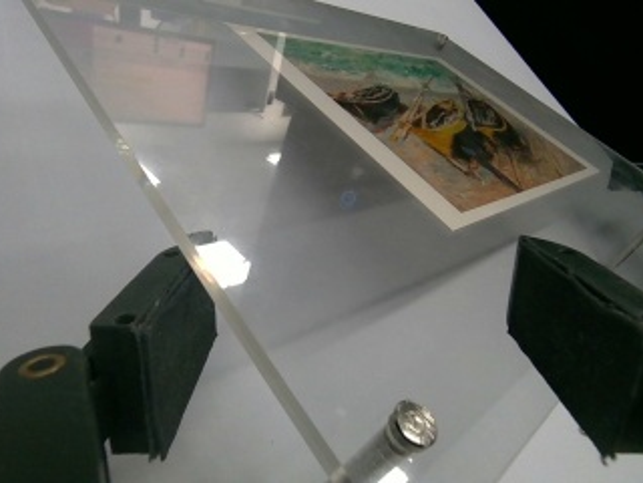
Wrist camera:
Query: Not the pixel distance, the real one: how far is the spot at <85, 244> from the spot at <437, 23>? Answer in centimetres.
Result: 40.2 cm or so.
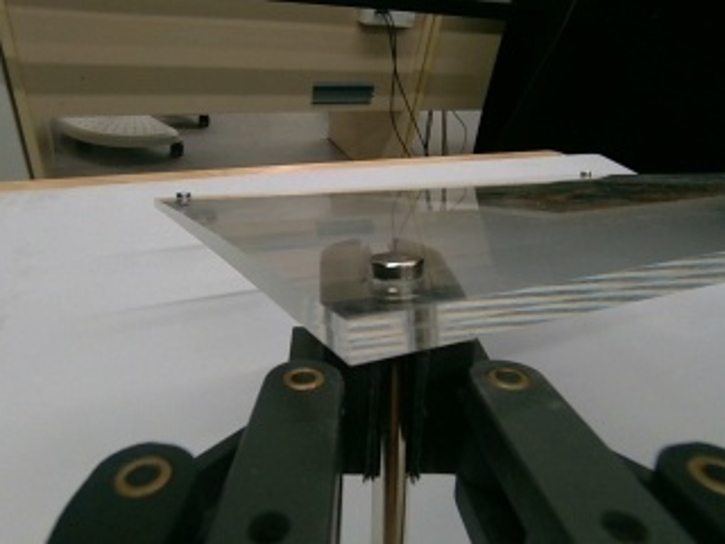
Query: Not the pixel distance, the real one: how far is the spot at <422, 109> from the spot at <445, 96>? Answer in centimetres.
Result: 8.5 cm or so.
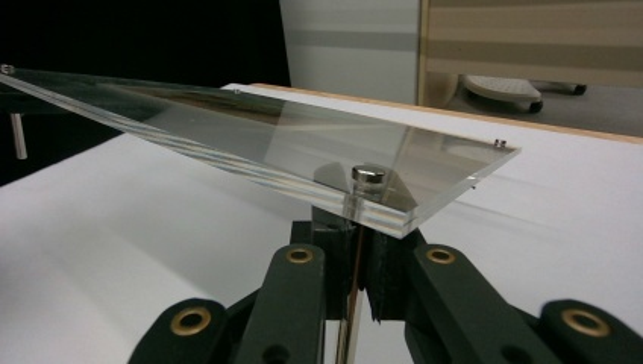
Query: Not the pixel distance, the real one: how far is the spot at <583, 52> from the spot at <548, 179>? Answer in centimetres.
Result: 112.1 cm or so.
